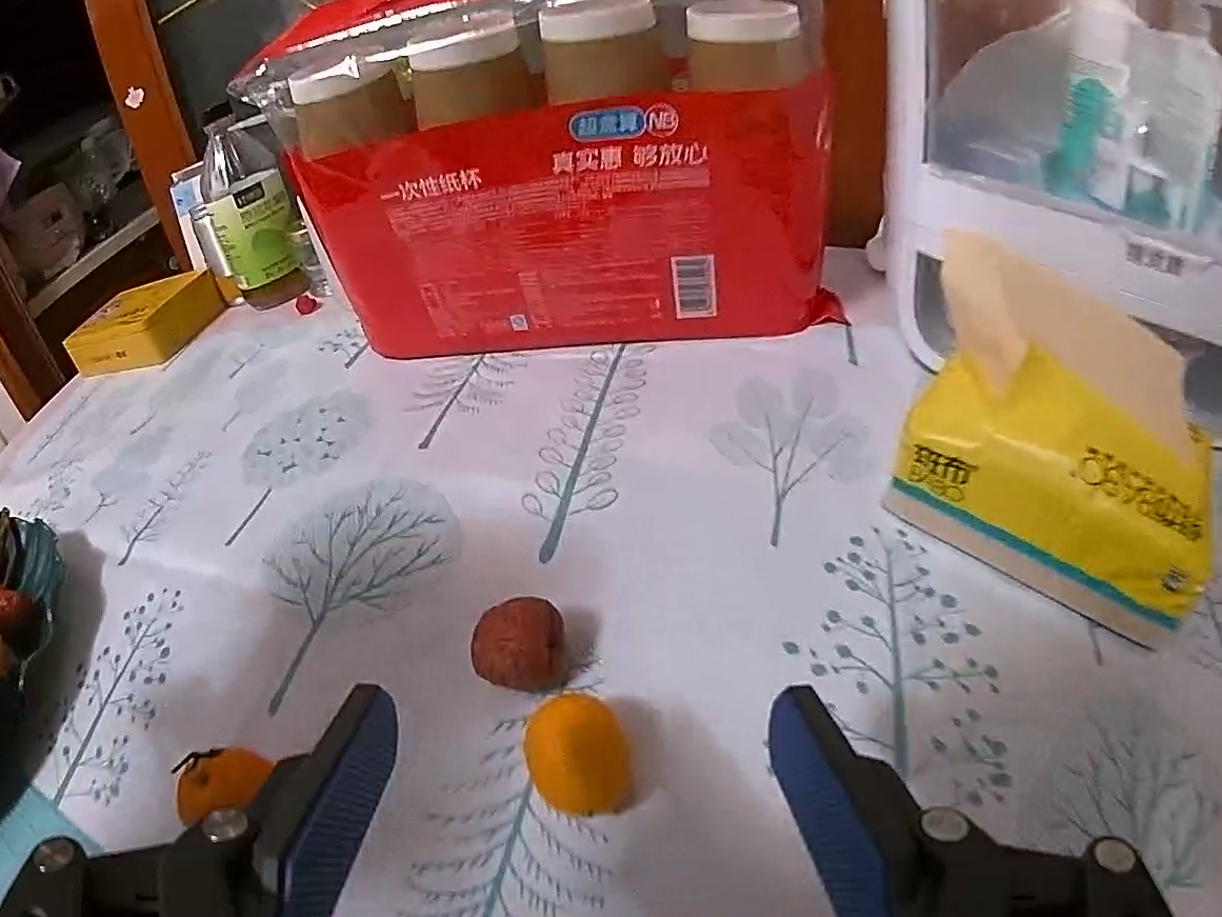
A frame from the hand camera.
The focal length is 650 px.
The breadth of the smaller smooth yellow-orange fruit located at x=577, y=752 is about 0.030 m.
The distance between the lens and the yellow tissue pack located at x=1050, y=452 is 0.178 m.
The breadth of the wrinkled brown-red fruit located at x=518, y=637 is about 0.029 m.
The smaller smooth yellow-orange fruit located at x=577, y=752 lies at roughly 0.169 m from the camera.
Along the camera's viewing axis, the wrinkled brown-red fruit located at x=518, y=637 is 0.198 m out.
